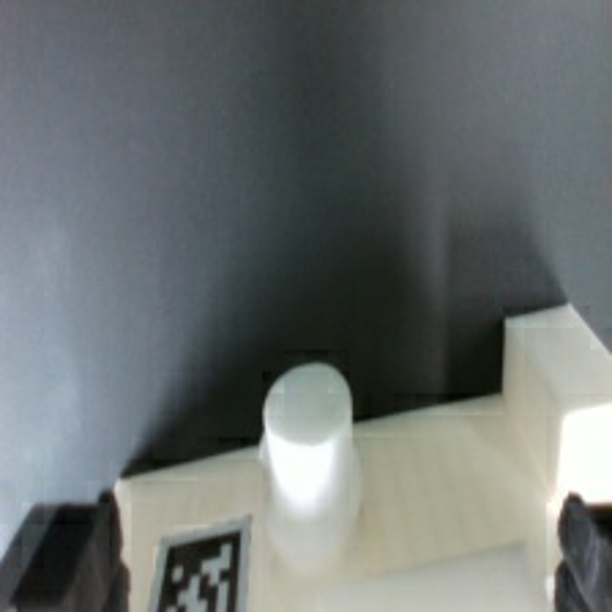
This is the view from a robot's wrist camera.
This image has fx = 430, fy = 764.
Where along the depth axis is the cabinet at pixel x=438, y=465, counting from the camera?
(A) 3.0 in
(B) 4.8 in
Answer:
B
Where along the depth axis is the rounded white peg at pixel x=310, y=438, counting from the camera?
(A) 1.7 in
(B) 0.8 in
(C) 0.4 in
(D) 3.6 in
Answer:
D
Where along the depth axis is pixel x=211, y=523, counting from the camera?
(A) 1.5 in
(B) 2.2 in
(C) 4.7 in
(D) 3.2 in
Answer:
C
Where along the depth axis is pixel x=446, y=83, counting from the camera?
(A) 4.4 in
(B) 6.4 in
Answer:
A
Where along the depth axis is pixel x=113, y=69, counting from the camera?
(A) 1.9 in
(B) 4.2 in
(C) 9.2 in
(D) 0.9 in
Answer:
B
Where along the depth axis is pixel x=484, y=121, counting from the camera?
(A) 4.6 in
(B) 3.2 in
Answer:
A
